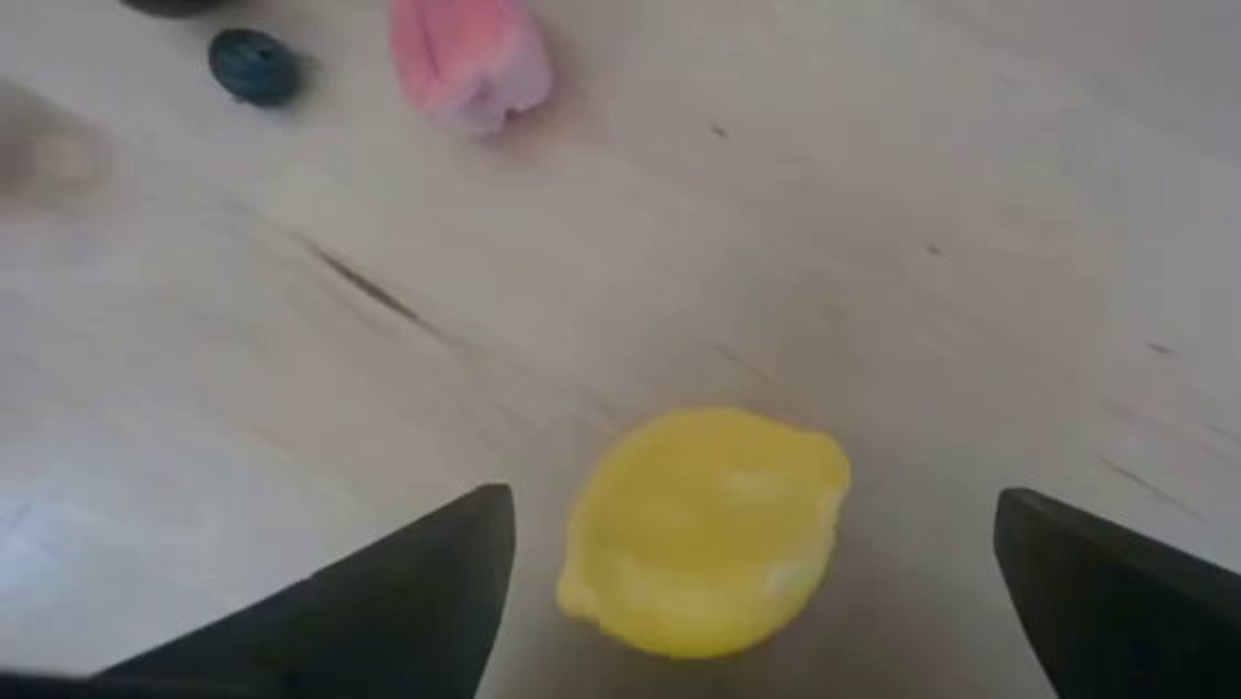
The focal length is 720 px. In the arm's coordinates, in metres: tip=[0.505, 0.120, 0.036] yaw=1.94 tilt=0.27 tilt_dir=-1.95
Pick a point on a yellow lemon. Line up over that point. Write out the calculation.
Yellow lemon: pixel (702, 521)
Where the gripper would land: (785, 497)
Gap right in the image: about -0.014 m
Gap up in the image: about -0.004 m
Image right, in the arm's axes = (cos(yaw), sin(yaw)) = (cos(1.94), sin(1.94)) = (-0.361, 0.933)
Image up, in the arm's axes = (-sin(yaw), cos(yaw)) = (-0.933, -0.361)
Move = gap right * image right + gap up * image up = -0.014 * (-0.361, 0.933) + (-0.004) * (-0.933, -0.361) = (0.009, -0.012) m
Goal = tip + move = (0.505, 0.120) + (0.009, -0.012) = (0.514, 0.108) m
Distance to move = sqrt(0.009^2 + (-0.012)^2) = 0.015 m
Lined up already (within 0.02 m)? 0.015 < 0.02, so yes
